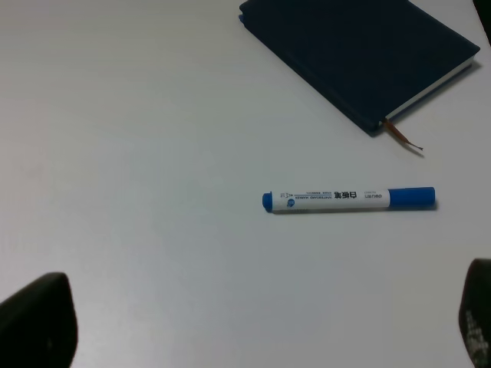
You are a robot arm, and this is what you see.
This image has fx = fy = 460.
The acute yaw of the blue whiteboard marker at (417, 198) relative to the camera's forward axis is 87°.
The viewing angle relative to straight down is 34°.
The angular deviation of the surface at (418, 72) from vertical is 88°.
